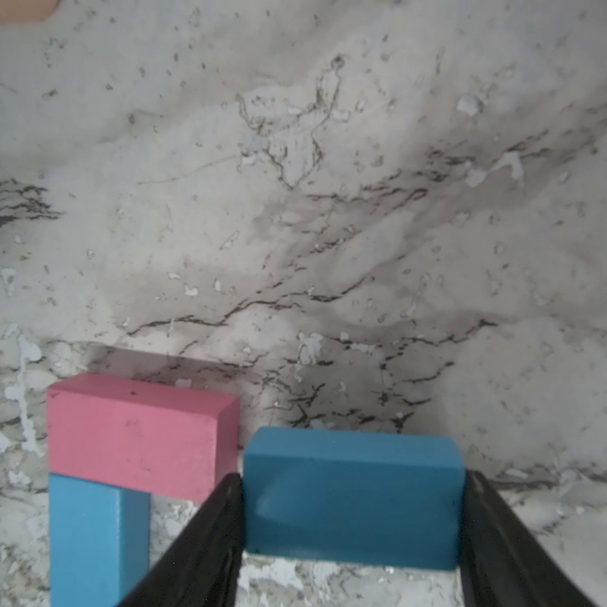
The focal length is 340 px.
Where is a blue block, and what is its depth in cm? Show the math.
Pixel: (349, 496)
Endpoints: (244, 490), (461, 504)
Apparent size = √((461 − 244)² + (504 − 490)²) = 217 px
Physical size ≈ 5.6 cm
Depth = focal length × physical size / apparent size = 340 × 5.6 / 217 = 8.8 cm
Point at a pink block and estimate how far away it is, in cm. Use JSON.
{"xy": [134, 435], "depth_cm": 10.8}
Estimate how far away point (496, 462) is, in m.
0.107
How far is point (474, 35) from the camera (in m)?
0.095
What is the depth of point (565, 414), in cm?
10.3
